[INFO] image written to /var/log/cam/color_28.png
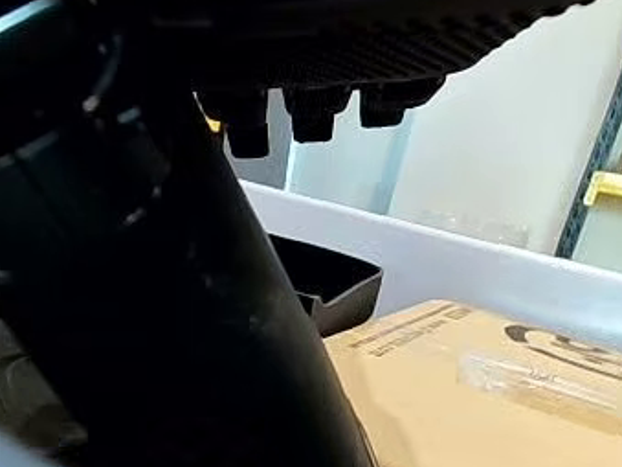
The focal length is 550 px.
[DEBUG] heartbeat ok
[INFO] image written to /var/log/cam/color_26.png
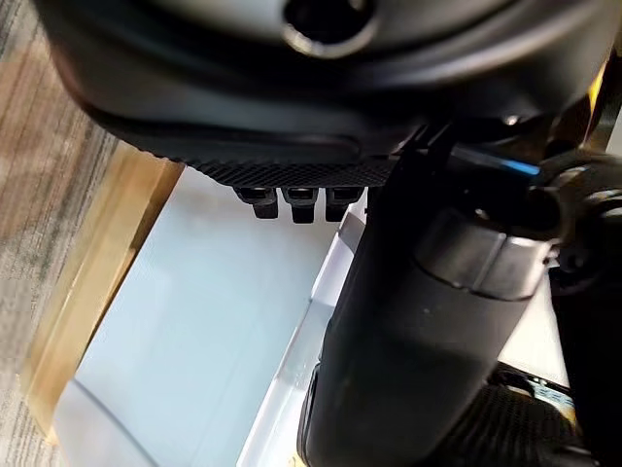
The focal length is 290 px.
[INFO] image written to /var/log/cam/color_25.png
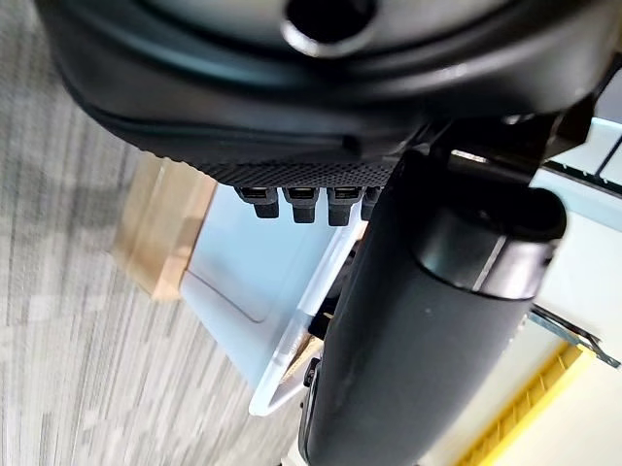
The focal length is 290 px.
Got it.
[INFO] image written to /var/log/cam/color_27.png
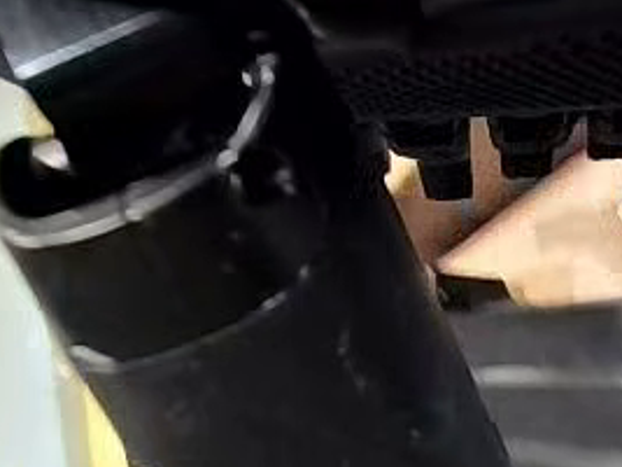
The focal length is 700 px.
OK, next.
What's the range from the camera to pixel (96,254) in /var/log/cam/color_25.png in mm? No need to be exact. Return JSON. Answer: {"answer_mm": 625}
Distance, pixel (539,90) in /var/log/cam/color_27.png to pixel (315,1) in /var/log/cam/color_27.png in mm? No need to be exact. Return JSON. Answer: {"answer_mm": 26}
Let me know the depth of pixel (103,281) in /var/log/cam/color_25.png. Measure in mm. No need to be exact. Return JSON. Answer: {"answer_mm": 668}
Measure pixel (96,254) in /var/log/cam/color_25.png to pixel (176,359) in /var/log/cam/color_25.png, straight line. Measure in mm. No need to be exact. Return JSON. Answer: {"answer_mm": 537}
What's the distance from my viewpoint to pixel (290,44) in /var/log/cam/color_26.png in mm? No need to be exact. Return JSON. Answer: {"answer_mm": 48}
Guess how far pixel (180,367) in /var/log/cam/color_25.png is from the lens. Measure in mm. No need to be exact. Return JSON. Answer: {"answer_mm": 1055}
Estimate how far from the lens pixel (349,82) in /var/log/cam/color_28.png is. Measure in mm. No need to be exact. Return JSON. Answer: {"answer_mm": 85}
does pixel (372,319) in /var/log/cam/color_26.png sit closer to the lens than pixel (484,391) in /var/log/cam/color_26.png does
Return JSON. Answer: {"answer": true}
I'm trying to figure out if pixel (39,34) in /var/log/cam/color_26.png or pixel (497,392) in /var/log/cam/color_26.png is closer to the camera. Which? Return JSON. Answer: {"answer": "pixel (497,392) in /var/log/cam/color_26.png"}
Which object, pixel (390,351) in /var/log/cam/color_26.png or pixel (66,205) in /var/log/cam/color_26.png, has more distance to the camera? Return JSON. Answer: {"answer": "pixel (66,205) in /var/log/cam/color_26.png"}
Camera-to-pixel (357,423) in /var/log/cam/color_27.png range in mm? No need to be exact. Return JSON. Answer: {"answer_mm": 60}
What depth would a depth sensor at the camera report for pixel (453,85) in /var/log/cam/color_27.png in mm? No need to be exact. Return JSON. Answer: {"answer_mm": 70}
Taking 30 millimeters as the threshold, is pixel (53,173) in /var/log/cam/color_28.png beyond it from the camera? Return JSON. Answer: {"answer": true}
